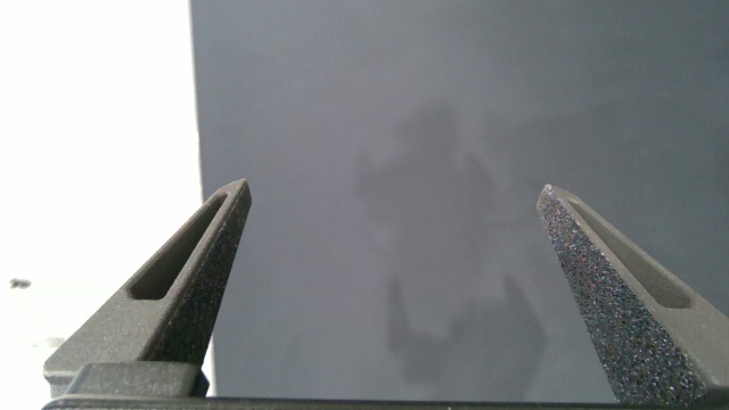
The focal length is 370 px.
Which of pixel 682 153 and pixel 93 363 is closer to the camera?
pixel 93 363

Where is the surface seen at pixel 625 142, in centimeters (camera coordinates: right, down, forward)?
(23.3, -5.5, 32.6)

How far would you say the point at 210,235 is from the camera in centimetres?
9.4

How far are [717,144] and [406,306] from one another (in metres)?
0.30

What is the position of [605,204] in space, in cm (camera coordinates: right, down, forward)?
(21.1, 0.0, 32.0)

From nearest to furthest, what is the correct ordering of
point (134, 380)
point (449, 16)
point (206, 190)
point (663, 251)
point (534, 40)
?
point (134, 380) → point (663, 251) → point (534, 40) → point (449, 16) → point (206, 190)

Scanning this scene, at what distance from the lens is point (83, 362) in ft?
0.21

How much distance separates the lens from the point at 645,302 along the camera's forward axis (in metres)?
0.08

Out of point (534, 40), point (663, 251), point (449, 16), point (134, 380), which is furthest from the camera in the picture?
point (449, 16)

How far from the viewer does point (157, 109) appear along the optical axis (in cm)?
50.0

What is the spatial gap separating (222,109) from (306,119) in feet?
0.40

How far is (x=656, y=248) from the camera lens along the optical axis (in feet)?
0.99

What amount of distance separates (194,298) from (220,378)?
36.8 centimetres

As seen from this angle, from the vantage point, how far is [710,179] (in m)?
0.30

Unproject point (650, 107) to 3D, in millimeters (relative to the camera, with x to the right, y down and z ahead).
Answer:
(256, -87, 327)

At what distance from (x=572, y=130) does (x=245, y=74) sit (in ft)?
1.25

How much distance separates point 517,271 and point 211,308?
0.30 m

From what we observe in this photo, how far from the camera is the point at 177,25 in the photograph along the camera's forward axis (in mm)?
524

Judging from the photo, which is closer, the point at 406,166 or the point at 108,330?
the point at 108,330

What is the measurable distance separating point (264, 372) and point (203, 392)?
35.1cm

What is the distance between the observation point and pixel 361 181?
15.46 inches

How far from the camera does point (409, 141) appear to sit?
38.7 cm

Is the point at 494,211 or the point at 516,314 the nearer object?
the point at 516,314
